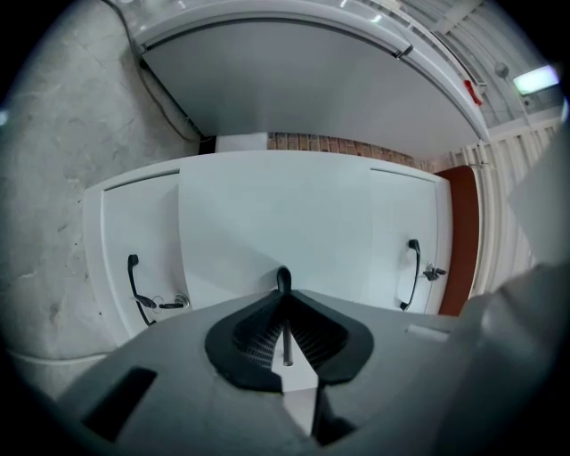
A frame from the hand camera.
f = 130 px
the surface at 300,212 camera distance - 12.4 centimeters
farther target (the surface at 259,252, the surface at 347,139) - The surface at 347,139
range the surface at 339,320 to the surface at 244,149 - 70.1 centimeters
the surface at 244,149 camera depth - 58.3 centimeters
the surface at 339,320 z-depth - 6.1 centimeters
